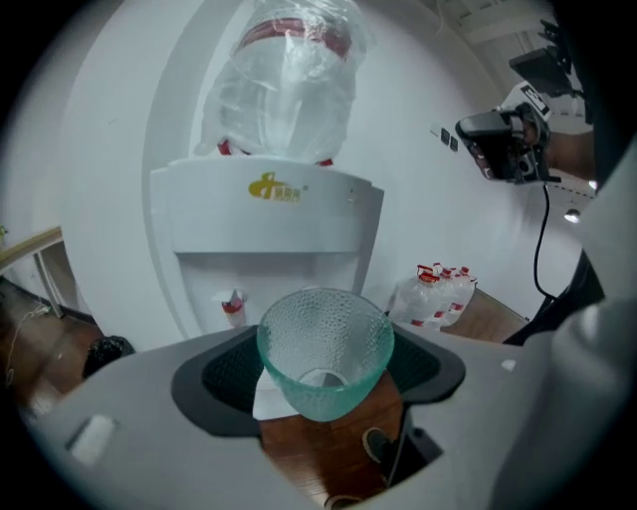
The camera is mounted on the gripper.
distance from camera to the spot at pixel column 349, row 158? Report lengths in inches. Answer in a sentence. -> Looking through the camera, the spot at pixel column 349, row 158 is about 23.0 in away.
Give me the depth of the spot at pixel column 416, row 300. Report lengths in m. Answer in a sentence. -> The spot at pixel column 416, row 300 lies at roughly 0.815 m from the camera.
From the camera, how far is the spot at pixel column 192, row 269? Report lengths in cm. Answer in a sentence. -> The spot at pixel column 192, row 269 sits 16.3 cm from the camera.
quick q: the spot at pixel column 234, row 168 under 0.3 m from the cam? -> Yes.
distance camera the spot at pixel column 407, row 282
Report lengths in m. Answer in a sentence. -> Along the camera's viewing axis, the spot at pixel column 407, row 282 is 0.898 m out.
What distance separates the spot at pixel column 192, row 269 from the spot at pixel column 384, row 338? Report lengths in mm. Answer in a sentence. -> The estimated distance from the spot at pixel column 384, row 338 to the spot at pixel column 192, row 269 is 227 mm.
